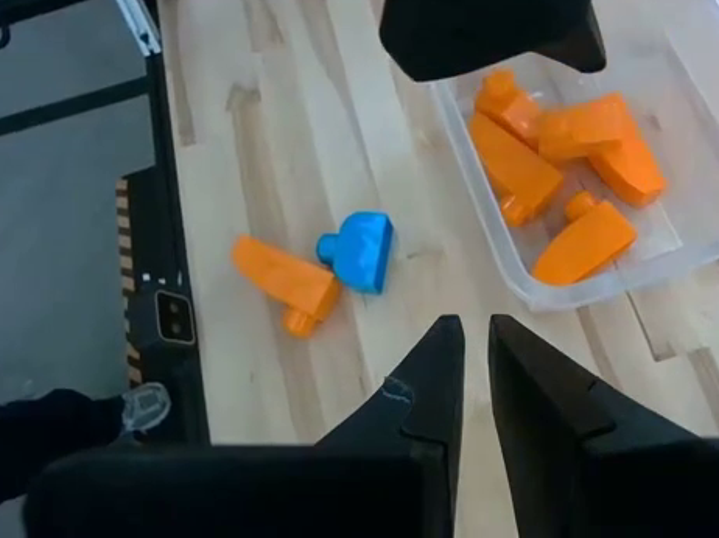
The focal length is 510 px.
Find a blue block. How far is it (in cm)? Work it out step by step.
Position in the image: (354, 251)
Opposite edges: (347, 285), (359, 211)
Apparent size = √((359 - 347)² + (285 - 211)²) = 75 px
Physical size ≈ 6.3 cm
Depth = focal length × physical size / apparent size = 510 × 6.3 / 75 = 42.8 cm
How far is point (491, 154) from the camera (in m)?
0.423
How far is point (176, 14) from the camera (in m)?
0.560
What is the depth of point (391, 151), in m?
0.476
